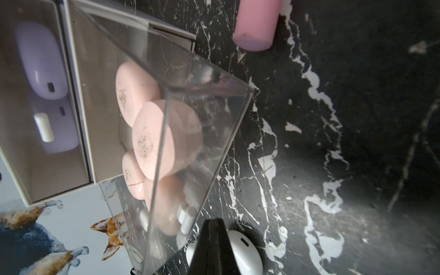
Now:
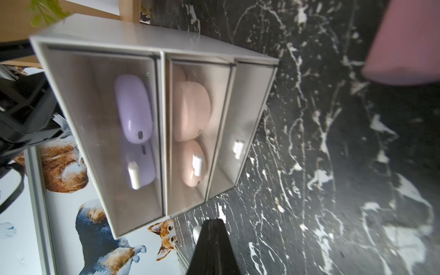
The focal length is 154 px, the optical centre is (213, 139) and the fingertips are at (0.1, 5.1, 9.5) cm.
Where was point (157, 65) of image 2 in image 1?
[60, 9]
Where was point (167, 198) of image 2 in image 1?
[93, 161]
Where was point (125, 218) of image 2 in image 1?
[41, 180]
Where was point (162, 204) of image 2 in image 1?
[88, 169]
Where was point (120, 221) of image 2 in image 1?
[34, 183]
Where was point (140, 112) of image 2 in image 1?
[49, 62]
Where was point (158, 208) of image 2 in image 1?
[85, 176]
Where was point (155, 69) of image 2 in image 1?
[58, 12]
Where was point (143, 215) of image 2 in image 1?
[64, 180]
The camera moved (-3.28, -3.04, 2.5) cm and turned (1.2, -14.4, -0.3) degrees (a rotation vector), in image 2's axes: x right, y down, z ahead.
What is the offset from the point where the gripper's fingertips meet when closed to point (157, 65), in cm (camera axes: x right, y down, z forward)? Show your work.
In image 1: (60, 9)
Lens distortion: small
Corrected for the turn = (60, 9) rotated by (-1.2, 14.4, 0.3) degrees = (125, 36)
Parallax in x = 125 − 157 = -32 px
Pixels from centre = 125 − 213 = -88 px
Depth = (focal length × move right − pixels from centre × move ahead) / parallax = (154 × (-3.28) − (-88) × 2.5) / (-32) = (-505.12 − (-220)) / (-32) = -285.12 / (-32) = 8.9 cm
Right of the camera ≈ -3.2 cm
Down from the camera ≈ -4.0 cm
Offset = (right, down, depth) − fingertips = (-3.2, -4.0, 8.9) − (0.1, 5.1, 9.5) = (-3.3, -9.1, -0.6) cm
Between the fingers? no
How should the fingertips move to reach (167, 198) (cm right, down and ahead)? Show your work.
In image 1: (93, 161)
Lens distortion: small
Corrected for the turn = (93, 161) rotated by (-1.2, 14.4, 0.3) degrees = (146, 161)
Parallax in y = 161 − 198 = -37 px
Pixels from centre = 161 − 139 = 22 px
Depth = (focal length × move down − pixels from centre × move ahead) / parallax = (154 × (-3.04) − 22 × 2.5) / (-37) = (-468.16 − 55) / (-37) = -523.16 / (-37) = 14.1 cm
Right of the camera ≈ -4.2 cm
Down from the camera ≈ 5.1 cm
Offset = (right, down, depth) − fingertips = (-4.2, 5.1, 14.1) − (0.1, 5.1, 9.5) = (-4.3, 0.0, 4.6) cm
Between the fingers? no
